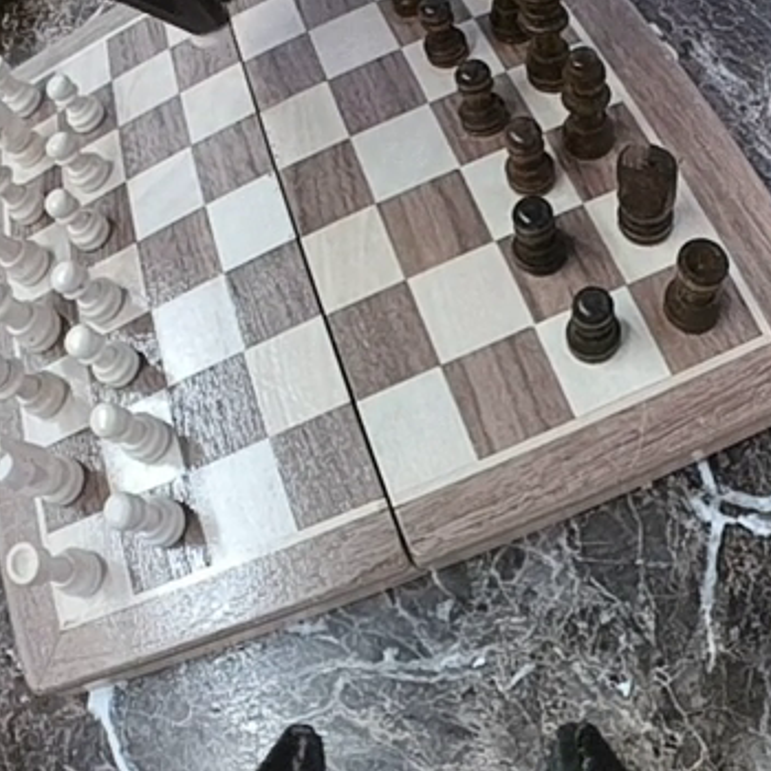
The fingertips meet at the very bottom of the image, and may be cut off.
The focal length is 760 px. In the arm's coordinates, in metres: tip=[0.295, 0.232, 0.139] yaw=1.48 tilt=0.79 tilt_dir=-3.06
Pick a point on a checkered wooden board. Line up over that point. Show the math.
Checkered wooden board: pixel (375, 395)
Going straight down, the gripper lands at: (511, 687)
Gap right in the picture ≈ -0.036 m
Gap up in the picture ≈ 0.086 m
Picture right, in the arm's axes = (cos(yaw), sin(yaw)) = (cos(1.48), sin(1.48)) = (0.091, 0.996)
Picture up, in the arm's axes = (-sin(yaw), cos(yaw)) = (-0.996, 0.091)
Move = gap right × picture right + gap up × picture up = -0.036 × (0.091, 0.996) + 0.086 × (-0.996, 0.091) = (-0.089, -0.028) m
Goal = tip + move = (0.295, 0.232) + (-0.089, -0.028) = (0.206, 0.204) m
Length of the move = √((-0.089)² + (-0.028)²) = 0.093 m
Lined up to begin with (within 0.02 m)? 0.093 ≥ 0.02, so no
